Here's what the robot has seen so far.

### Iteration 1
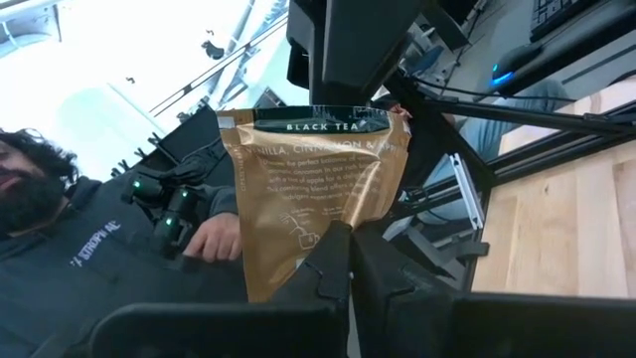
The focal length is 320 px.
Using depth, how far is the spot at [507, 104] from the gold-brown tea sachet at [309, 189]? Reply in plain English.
Measured point to point, the spot at [507, 104] and the gold-brown tea sachet at [309, 189] are 0.91 m apart.

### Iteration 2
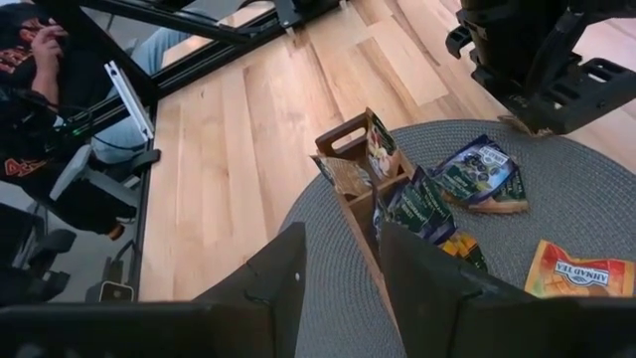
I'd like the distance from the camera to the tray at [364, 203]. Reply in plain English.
The camera sees the tray at [364, 203] at a depth of 0.31 m.

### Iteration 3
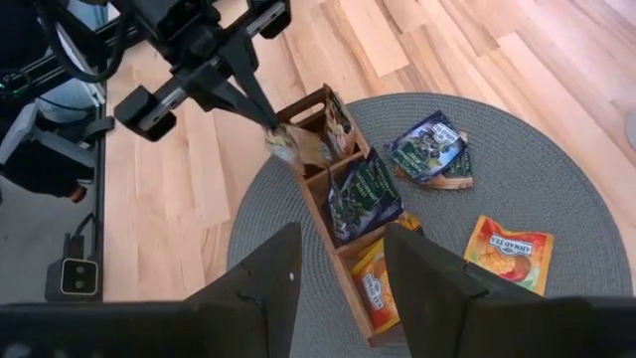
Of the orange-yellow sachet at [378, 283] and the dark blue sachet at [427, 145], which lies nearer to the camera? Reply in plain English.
From the camera's viewpoint, the closer of the orange-yellow sachet at [378, 283] and the dark blue sachet at [427, 145] is the orange-yellow sachet.
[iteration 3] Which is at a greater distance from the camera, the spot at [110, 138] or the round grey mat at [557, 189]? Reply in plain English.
Of the spot at [110, 138] and the round grey mat at [557, 189], the one with the larger depth is the spot at [110, 138].

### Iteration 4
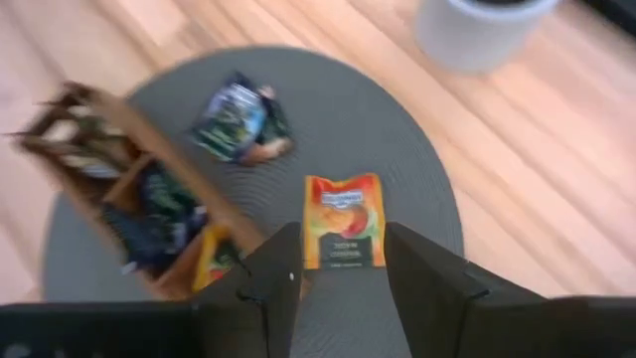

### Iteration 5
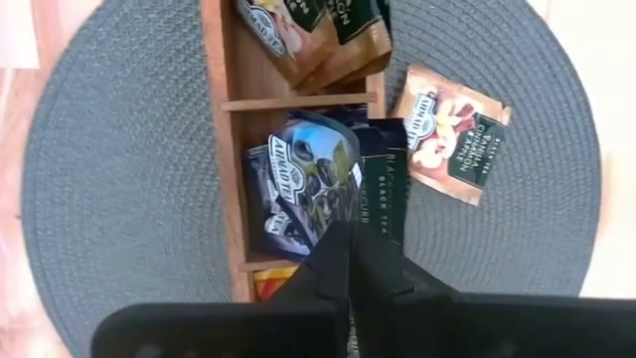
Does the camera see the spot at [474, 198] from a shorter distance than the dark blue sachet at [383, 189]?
no

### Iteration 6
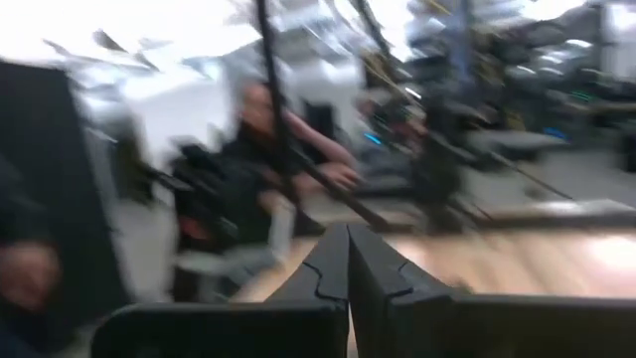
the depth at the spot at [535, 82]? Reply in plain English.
Measured from the camera, the spot at [535, 82] is 4.78 m away.
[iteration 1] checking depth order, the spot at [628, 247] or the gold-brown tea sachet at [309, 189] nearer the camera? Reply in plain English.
Looking at the spot at [628, 247] and the gold-brown tea sachet at [309, 189], what sits nearer the lens is the gold-brown tea sachet at [309, 189].
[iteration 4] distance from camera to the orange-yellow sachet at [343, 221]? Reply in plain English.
Looking through the camera, the orange-yellow sachet at [343, 221] is about 0.26 m away.
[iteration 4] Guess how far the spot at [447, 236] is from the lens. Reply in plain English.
The spot at [447, 236] lies at roughly 0.25 m from the camera.
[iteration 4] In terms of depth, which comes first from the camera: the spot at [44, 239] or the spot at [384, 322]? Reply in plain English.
Depth-wise, of the spot at [44, 239] and the spot at [384, 322], the nearer is the spot at [384, 322].
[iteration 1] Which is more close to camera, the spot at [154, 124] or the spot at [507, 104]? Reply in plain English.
Looking at the spot at [154, 124] and the spot at [507, 104], what sits nearer the lens is the spot at [507, 104].
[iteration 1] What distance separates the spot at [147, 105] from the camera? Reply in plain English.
In camera coordinates, the spot at [147, 105] has a depth of 3.57 m.
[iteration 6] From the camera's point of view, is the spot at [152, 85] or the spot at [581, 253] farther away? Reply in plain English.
Of the spot at [581, 253] and the spot at [152, 85], the one with the larger depth is the spot at [152, 85].
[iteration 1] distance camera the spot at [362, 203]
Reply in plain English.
The range from the camera to the spot at [362, 203] is 0.10 m.
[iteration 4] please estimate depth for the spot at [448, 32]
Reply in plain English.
The spot at [448, 32] sits 0.24 m from the camera.
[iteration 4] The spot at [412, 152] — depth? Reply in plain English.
The spot at [412, 152] sits 0.27 m from the camera.
